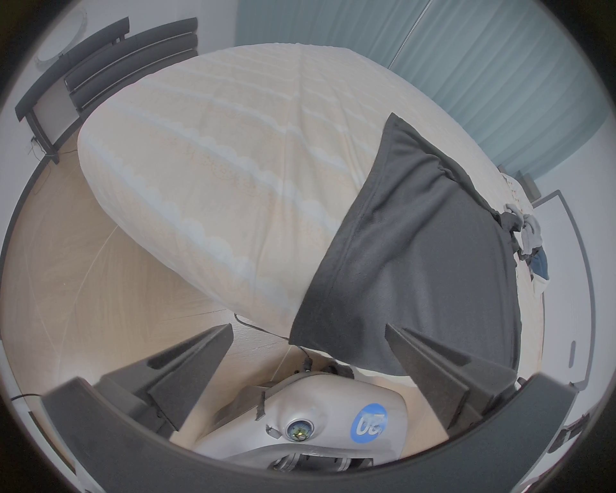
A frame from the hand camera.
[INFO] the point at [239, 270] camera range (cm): 11.9
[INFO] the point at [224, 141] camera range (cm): 14.4
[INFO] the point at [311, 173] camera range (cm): 15.6
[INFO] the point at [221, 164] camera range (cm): 13.5
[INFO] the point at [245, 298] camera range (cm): 12.4
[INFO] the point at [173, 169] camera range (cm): 12.2
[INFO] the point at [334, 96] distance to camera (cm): 23.8
